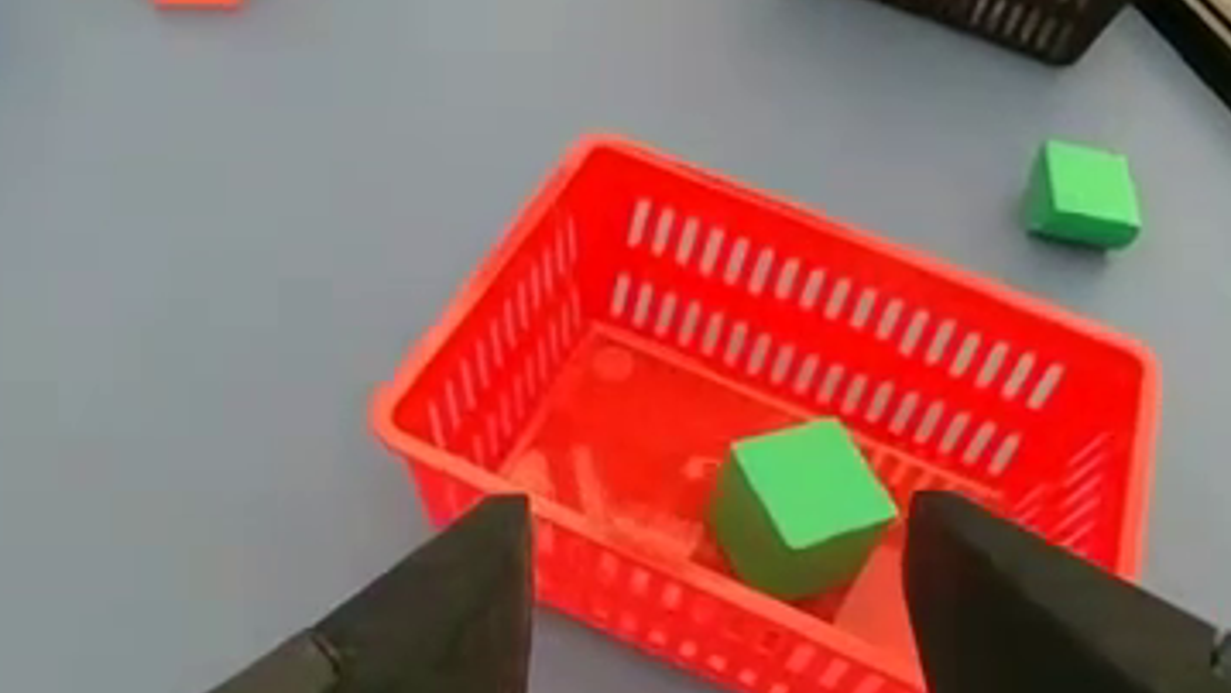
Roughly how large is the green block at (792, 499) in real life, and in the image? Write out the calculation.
Actual span ≈ 4.1 cm
Endpoints: (761, 437), (837, 590)
Apparent span = √((837 − 761)² + (590 − 437)²) = 171 px
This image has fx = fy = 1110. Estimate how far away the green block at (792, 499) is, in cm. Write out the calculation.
Distance from the camera = focal length × actual span ÷ apparent span = 1110 × 4.1 ÷ 171 = 26.6 cm
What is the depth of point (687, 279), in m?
0.300
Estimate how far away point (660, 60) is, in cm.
41.2
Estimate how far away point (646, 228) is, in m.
0.295
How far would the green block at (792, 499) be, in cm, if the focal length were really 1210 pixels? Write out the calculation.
Distance from the camera = focal length × actual span ÷ apparent span = 1210 × 4.1 ÷ 171 = 29.0 cm
